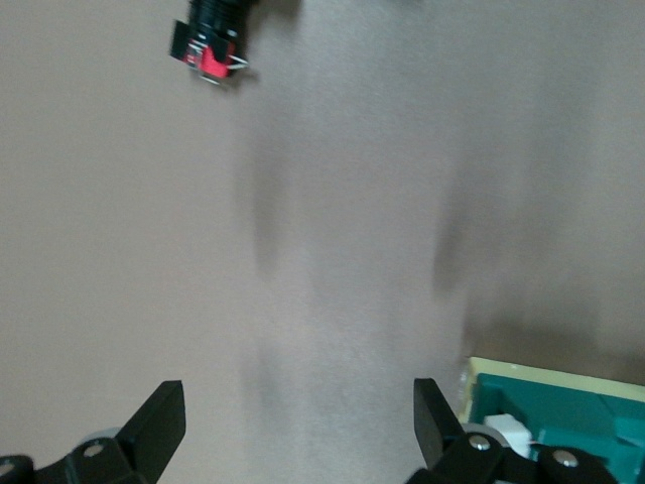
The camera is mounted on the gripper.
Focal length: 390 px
Need the farther of the spot at pixel 529,459 and the switch seen at 511,432 from the camera.

the switch seen at 511,432

Which one is deeper in the image, the spot at pixel 461,26 or the spot at pixel 292,417?

the spot at pixel 292,417

Camera-to-spot at pixel 511,218 range? No need to be exact.

18 centimetres

distance from camera to the spot at pixel 574,150? No need to be exact.

17 centimetres

how far away is the spot at pixel 550,86 from the camera in this shot
No need to be exact.

17 centimetres

What's the camera's distance to the spot at pixel 31,326? No need to be exact.

25 centimetres

Give the 3D distance separating the switch seen at 511,432 and the spot at pixel 461,26. No need to be exact.

17 centimetres

